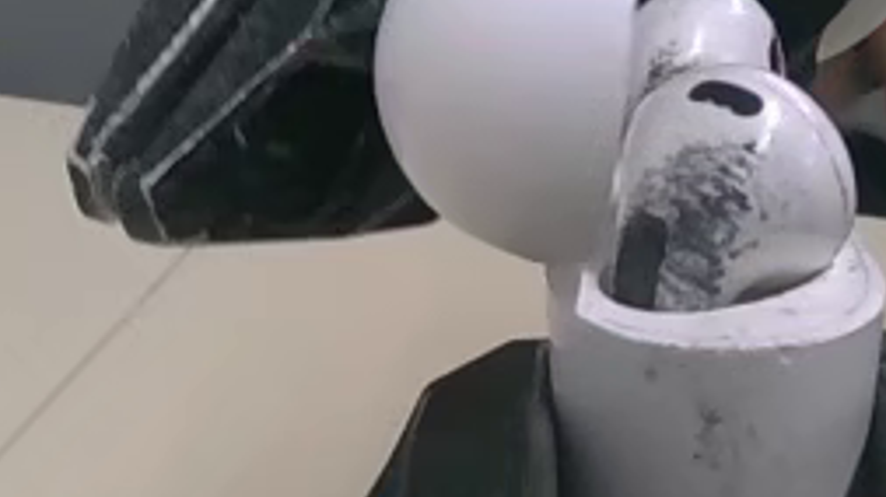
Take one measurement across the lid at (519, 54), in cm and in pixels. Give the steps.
Actual span ~ 1.6 cm
Endpoints: (376, 54), (635, 54)
Span in the image = 635 - 376 = 259 px
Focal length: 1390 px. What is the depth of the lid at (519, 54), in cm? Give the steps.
Depth = focal length * actual span / span in the image = 1390 * 1.6 / 259 = 8.6 cm
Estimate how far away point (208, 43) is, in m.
0.098
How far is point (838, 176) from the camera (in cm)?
8.1
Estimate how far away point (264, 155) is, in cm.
9.5
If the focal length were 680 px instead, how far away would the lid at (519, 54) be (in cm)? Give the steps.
Depth = focal length * actual span / span in the image = 680 * 1.6 / 259 = 4.2 cm
